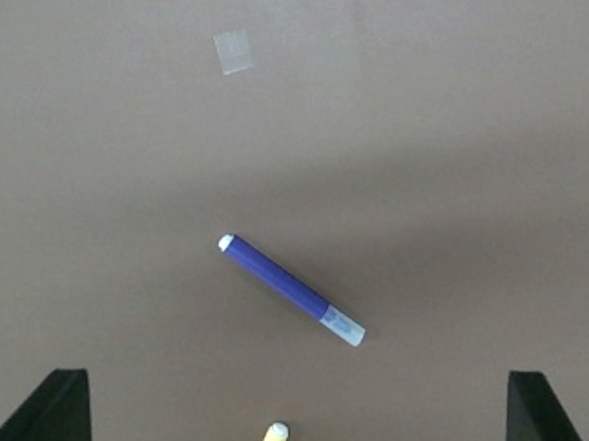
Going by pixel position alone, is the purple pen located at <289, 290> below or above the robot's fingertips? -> above
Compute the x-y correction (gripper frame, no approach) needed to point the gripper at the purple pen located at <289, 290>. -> 3.3cm to the left, 10.0cm down
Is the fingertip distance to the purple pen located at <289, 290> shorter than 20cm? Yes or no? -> no
